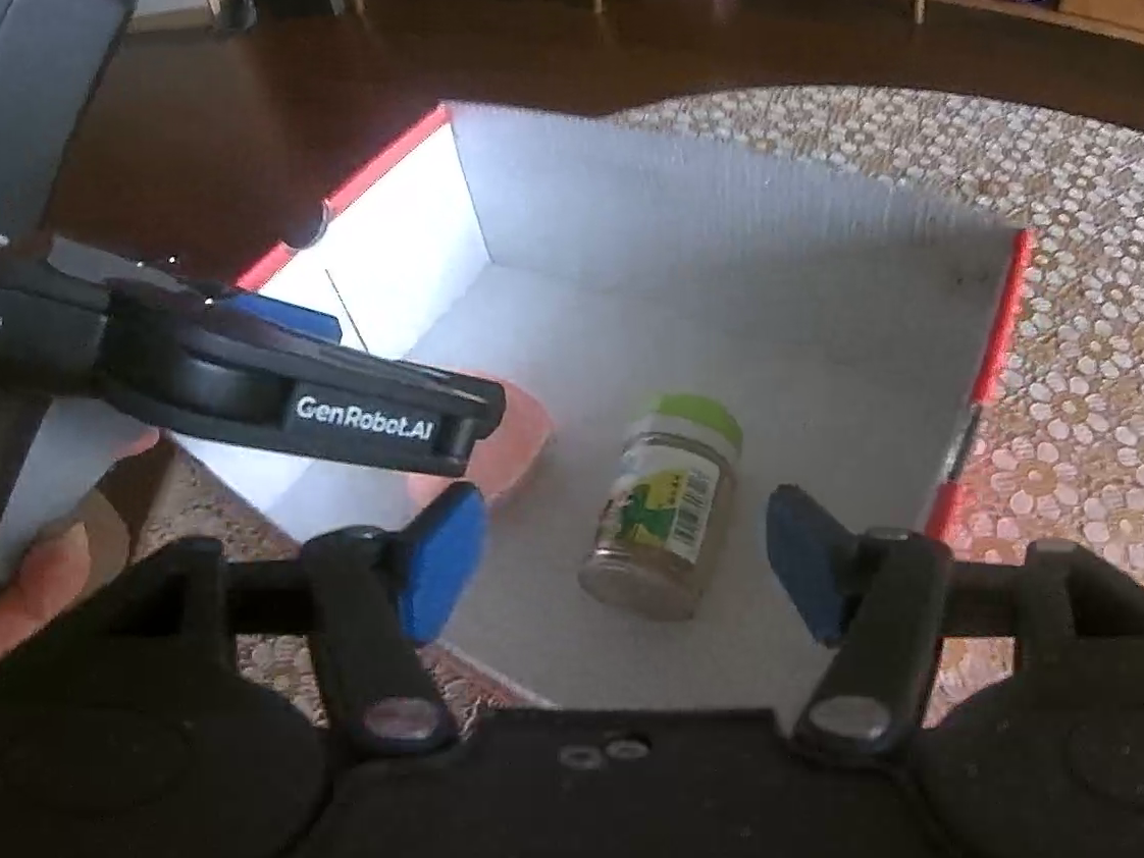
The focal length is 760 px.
1. In the real world, how wide is the green-lidded jar?
Options: 28 millimetres | 45 millimetres
45 millimetres
2. How long would the green-lidded jar be if I held it up to a ruler?
Options: 86 millimetres | 165 millimetres
86 millimetres
3. From where this photo was taken, how far away is the green-lidded jar?
Options: 522 millimetres | 128 millimetres | 258 millimetres | 1054 millimetres
258 millimetres
